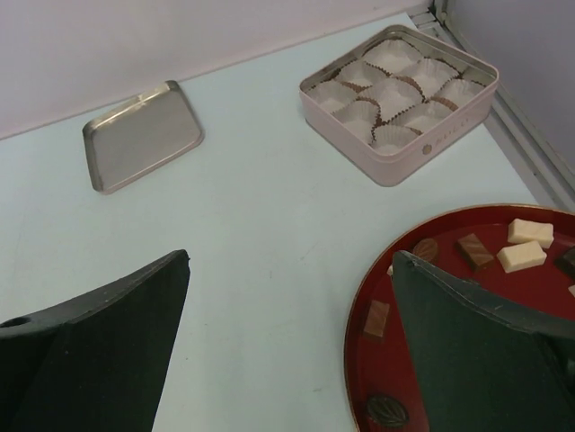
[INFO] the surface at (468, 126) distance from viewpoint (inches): 16.7
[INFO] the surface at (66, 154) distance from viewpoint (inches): 23.1
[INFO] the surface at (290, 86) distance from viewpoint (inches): 21.6
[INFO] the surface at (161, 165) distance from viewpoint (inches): 20.5
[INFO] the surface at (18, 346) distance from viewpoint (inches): 2.3
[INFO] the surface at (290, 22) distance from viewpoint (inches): 23.8
